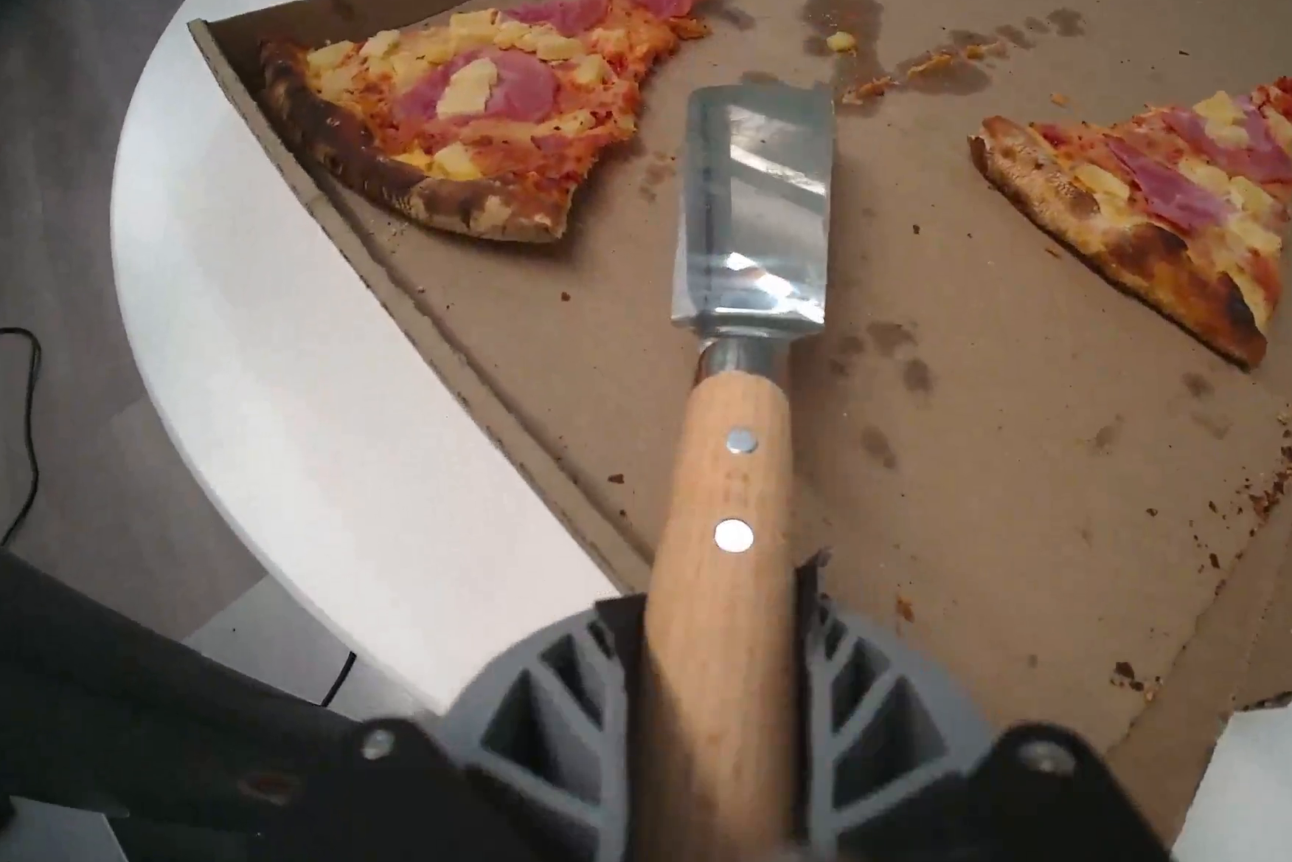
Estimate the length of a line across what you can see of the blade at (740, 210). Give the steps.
Actual size ≈ 4.0 cm
Opposite edges: (679, 206), (829, 217)
Apparent size = sqrt((829 - 679)^2 + (217 - 206)^2) = 150 px
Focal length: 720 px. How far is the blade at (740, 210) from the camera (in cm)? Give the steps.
Depth = focal length * actual size / apparent size = 720 * 4.0 / 150 = 19.2 cm
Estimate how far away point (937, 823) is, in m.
0.070
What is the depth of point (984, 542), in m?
0.200
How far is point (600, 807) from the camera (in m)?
0.073
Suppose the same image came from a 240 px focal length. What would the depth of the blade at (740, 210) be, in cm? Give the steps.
Depth = focal length * actual size / apparent size = 240 * 4.0 / 150 = 6.4 cm
